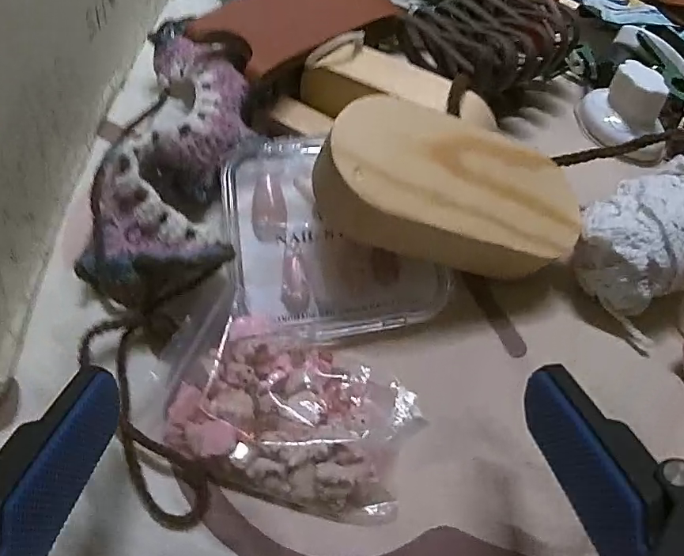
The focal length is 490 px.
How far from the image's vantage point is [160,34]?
0.203 m

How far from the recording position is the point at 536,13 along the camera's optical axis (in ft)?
0.668

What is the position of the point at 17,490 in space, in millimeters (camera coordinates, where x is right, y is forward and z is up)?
(-54, 63, -38)

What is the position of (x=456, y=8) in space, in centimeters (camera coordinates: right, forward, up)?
(5.7, 20.4, 12.8)

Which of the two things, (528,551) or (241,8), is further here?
(241,8)

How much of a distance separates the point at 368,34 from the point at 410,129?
0.093 metres

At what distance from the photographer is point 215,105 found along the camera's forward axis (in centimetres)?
17.6

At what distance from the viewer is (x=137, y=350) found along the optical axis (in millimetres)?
149

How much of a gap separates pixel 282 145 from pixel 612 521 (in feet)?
0.517

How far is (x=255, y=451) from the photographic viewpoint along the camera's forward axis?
133 mm

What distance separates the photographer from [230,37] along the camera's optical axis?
0.184 metres

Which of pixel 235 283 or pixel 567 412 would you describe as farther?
pixel 235 283

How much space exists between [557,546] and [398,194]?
0.115 meters

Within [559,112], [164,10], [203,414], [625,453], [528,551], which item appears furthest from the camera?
[164,10]

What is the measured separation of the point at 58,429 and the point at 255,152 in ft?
0.402

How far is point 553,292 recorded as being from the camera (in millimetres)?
164

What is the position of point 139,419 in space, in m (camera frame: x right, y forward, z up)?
(-0.062, 0.138, -0.045)

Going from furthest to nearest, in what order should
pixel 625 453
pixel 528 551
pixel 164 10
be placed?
1. pixel 164 10
2. pixel 528 551
3. pixel 625 453

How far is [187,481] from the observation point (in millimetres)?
130

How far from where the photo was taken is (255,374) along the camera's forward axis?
149 mm

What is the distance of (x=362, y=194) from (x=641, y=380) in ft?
0.379

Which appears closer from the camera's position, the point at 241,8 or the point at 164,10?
the point at 241,8

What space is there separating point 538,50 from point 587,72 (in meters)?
0.061
